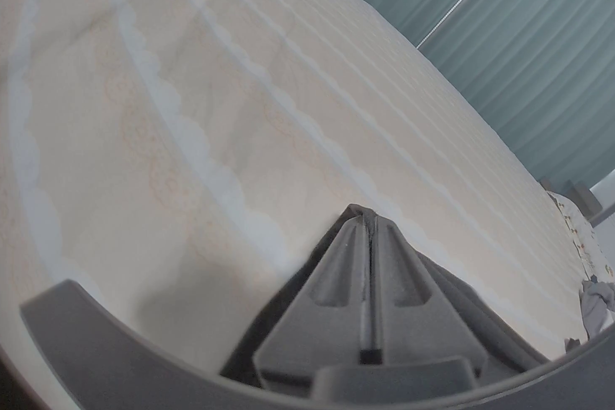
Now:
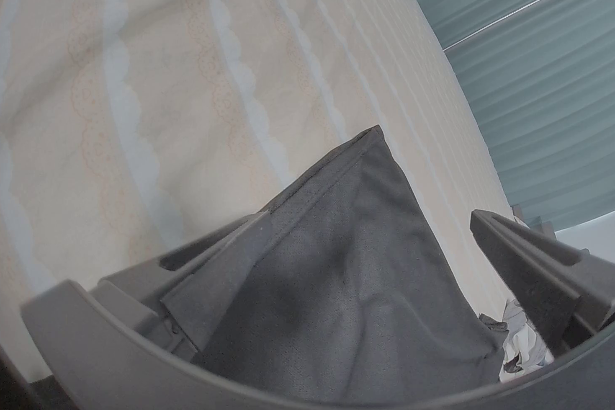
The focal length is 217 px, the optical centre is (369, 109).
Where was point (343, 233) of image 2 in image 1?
out of view
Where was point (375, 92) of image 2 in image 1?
[336, 136]
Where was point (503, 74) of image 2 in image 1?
[485, 51]
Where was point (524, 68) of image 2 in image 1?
[504, 38]
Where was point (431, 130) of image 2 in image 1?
[437, 151]
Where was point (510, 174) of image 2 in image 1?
[526, 149]
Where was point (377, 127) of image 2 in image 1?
[352, 204]
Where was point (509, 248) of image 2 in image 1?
on the gripper
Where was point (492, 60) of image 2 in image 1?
[470, 40]
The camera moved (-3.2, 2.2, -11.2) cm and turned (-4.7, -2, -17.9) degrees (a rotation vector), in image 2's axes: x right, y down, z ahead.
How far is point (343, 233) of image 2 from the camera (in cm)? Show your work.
Same point in image 1: out of view, so can't triangulate
Estimated depth ≈ 14.3 cm
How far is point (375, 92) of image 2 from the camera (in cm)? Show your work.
Same point in image 1: (336, 136)
Lens distortion: small
With the camera's turn undone = (336, 136) rotated by (4.7, 2, 17.9) degrees = (340, 108)
Parallax in x = 340 − 375 = -35 px
Pixels from centre = 340 − 369 = -29 px
Depth = (focal length × move right − pixels from centre × move ahead) / parallax = (217 × (-3.2) − (-29) × (-11.2)) / (-35) = (-694.4 − 324.8) / (-35) = -1019.2 / (-35) = 29.1 cm
